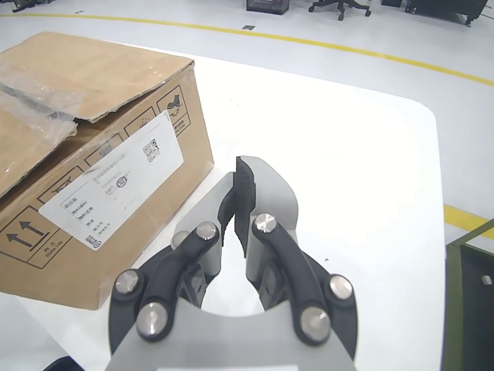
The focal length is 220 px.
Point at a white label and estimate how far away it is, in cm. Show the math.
Location: (112, 183)
Edge pixels: (65, 231), (177, 139)
Apparent span = sqrt((177 - 65)**2 + (231 - 139)**2) = 145 px
Real span ~ 12.7 cm
Depth = focal length * real span / apparent span = 220 * 12.7 / 145 = 19.3 cm
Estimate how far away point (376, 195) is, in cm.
29.6
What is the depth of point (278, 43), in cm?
201.3
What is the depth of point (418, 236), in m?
0.258
